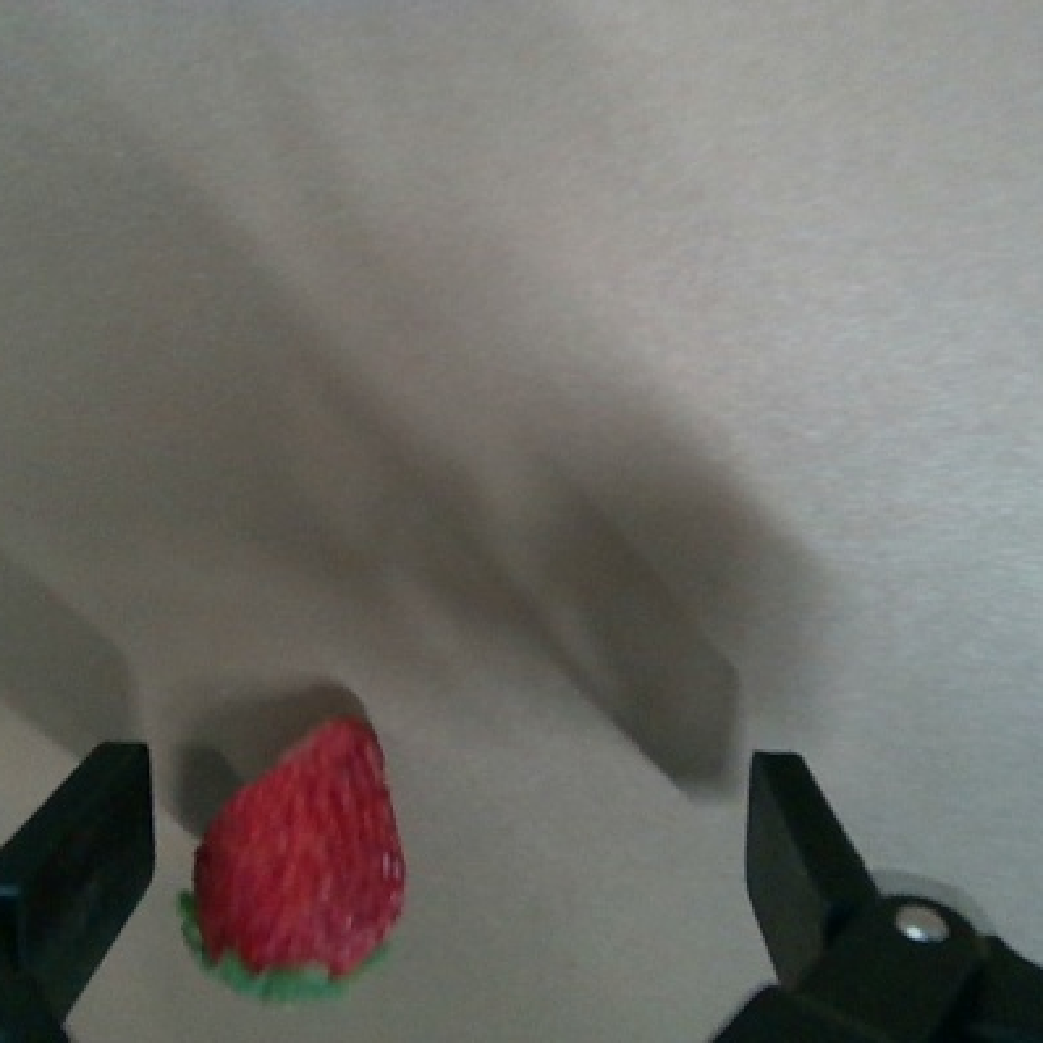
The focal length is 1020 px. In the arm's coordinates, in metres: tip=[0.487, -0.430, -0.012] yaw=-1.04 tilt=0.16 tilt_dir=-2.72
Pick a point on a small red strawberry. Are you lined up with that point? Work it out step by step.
Small red strawberry: at (294, 900)
Going straight down, the gripper lands at: (452, 809)
Offset right in the image: about -0.018 m
Offset up in the image: about 0.006 m, after correcting for the viewing angle (in raw pixels, the point is below the landing spot)
Image right, in the arm's axes = (cos(yaw), sin(yaw)) = (cos(-1.04), sin(-1.04)) = (0.506, -0.862)
Image up, in the arm's axes = (-sin(yaw), cos(yaw)) = (0.862, 0.506)
Move = offset right * image right + offset up * image up = -0.018 * (0.506, -0.862) + 0.006 * (0.862, 0.506) = (-0.004, 0.019) m
Target = tip + move = (0.487, -0.430) + (-0.004, 0.019) = (0.483, -0.411) m
Length of the move = sqrt((-0.004)^2 + 0.019^2) = 0.019 m
Lined up (within 0.02 m)? 0.019 < 0.02, so yes
